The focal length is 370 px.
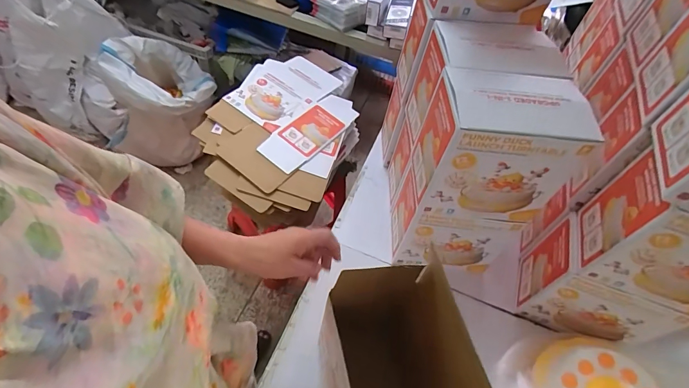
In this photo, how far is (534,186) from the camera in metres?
0.559

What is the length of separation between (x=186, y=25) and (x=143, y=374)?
6.503 ft

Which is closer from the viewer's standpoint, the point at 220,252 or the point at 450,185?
the point at 220,252

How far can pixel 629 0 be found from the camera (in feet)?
2.272

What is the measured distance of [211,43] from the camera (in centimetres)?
172.7

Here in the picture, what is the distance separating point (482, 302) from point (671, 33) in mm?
532

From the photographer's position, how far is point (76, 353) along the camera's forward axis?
0.204m

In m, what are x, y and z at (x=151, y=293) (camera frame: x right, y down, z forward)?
(-0.130, 0.067, 0.251)

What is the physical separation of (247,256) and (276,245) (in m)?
0.037

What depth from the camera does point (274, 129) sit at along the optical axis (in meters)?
1.052

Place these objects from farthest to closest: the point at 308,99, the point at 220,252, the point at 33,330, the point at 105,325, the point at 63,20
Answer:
the point at 63,20 → the point at 308,99 → the point at 220,252 → the point at 105,325 → the point at 33,330

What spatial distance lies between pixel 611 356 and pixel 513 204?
0.279 m

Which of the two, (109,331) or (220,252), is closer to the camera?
(109,331)

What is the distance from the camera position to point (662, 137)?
0.475m

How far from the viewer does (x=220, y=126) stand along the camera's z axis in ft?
3.395

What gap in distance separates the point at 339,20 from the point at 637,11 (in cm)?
90.4

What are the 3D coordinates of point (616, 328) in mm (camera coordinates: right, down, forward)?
(478, 237, 655)

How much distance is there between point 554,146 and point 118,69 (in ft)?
5.022

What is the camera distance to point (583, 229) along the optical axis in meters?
0.621

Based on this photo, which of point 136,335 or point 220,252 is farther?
point 220,252

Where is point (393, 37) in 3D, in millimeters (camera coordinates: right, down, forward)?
(170, -540, 1286)

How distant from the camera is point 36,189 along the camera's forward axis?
8.65 inches

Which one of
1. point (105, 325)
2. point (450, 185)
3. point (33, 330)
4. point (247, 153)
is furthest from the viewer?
point (247, 153)
